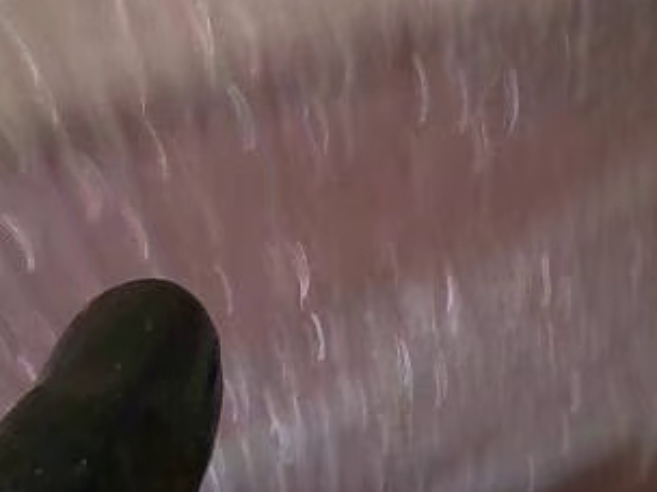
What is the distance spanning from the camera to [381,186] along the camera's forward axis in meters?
0.157

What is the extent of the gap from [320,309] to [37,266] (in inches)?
2.22

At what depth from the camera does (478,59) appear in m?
0.142

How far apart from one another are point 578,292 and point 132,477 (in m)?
0.159

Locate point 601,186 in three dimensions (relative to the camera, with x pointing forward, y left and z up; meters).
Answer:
(0.183, -0.058, 0.013)

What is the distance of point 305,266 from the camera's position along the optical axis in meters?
0.166

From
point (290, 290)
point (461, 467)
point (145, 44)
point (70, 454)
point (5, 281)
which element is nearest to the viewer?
point (70, 454)

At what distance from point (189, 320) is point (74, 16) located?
0.045 meters

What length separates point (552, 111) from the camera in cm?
15.7

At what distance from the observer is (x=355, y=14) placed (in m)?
0.129

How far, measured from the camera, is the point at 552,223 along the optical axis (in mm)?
185

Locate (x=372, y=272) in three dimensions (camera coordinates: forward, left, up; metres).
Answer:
(0.174, -0.009, -0.005)

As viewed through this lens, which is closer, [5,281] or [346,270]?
[5,281]

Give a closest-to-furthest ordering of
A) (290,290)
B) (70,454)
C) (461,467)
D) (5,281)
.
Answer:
(70,454), (5,281), (290,290), (461,467)

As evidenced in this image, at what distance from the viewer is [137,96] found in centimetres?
12.7

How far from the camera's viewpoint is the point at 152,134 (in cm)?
13.3

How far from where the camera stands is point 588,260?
203 millimetres

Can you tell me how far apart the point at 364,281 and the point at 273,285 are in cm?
2.0

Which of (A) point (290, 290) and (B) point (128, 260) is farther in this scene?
(A) point (290, 290)

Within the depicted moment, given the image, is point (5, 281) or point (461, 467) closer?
point (5, 281)

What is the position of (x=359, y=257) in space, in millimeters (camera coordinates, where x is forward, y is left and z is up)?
(170, -6, -2)

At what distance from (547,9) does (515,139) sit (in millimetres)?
27

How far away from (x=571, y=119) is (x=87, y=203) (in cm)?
8.6
